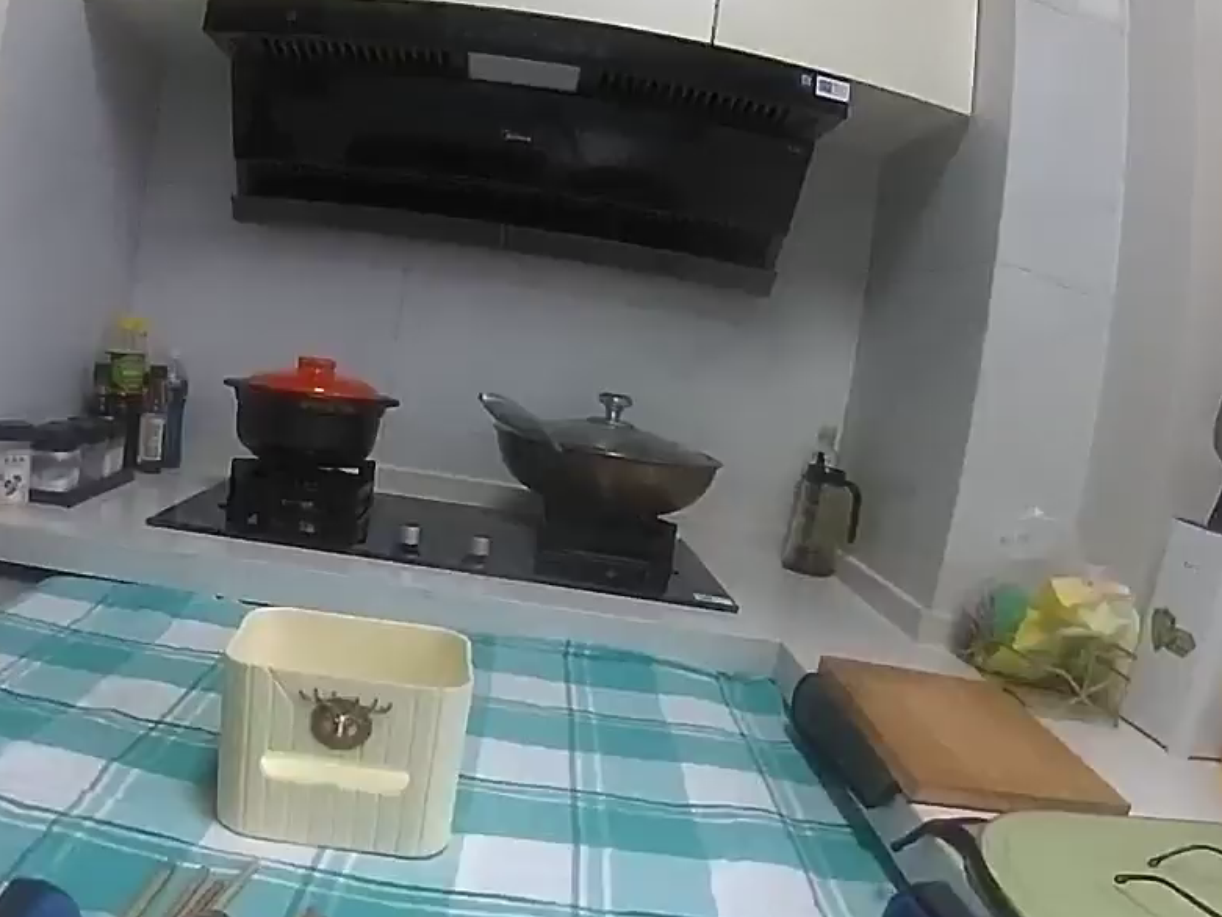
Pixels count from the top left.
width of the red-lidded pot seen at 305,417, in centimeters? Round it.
Approx. 20cm
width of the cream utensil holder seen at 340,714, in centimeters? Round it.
Approx. 16cm
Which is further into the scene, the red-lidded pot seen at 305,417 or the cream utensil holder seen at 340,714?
The red-lidded pot
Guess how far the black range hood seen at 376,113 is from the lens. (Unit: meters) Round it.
Approx. 1.30m
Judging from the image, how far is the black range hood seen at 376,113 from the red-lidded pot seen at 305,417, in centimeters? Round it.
Approx. 49cm
